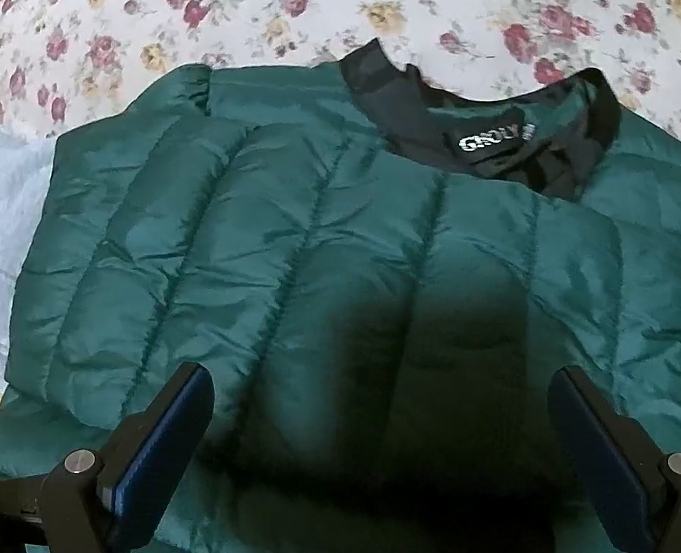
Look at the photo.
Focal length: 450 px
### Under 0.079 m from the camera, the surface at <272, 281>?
no

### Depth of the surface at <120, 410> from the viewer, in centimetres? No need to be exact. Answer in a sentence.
The surface at <120, 410> is at a depth of 16 cm.

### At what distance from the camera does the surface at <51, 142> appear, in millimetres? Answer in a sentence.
Measured from the camera, the surface at <51, 142> is 279 mm away.

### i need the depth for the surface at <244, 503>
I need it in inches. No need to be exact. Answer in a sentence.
The surface at <244, 503> is at a depth of 6 in.

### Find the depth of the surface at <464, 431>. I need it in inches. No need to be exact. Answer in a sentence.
The surface at <464, 431> appears at a camera distance of 6 in.

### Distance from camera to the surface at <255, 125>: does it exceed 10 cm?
yes

